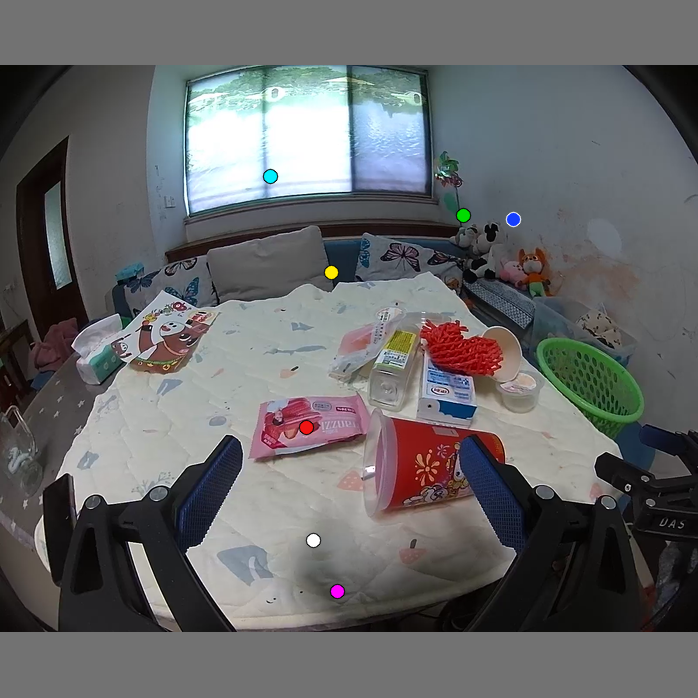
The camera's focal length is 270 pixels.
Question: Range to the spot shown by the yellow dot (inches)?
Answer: 53.7 in or so.

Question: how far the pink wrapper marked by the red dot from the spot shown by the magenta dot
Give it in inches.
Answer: Roughly 6.4 in.

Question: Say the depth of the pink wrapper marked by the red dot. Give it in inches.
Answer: The pink wrapper marked by the red dot sits about 10.4 in away.

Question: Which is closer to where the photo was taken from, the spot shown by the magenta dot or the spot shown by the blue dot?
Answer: The spot shown by the magenta dot is closest.

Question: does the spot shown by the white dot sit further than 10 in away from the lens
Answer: No.

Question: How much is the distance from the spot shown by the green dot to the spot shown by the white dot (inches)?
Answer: About 78.8 in.

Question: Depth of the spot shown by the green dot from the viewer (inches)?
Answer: Looks like 61.7 in.

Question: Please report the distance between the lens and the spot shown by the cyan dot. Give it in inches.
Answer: The depth is 65.8 in.

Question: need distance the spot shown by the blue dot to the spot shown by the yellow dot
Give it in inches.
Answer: Looks like 43.1 in.

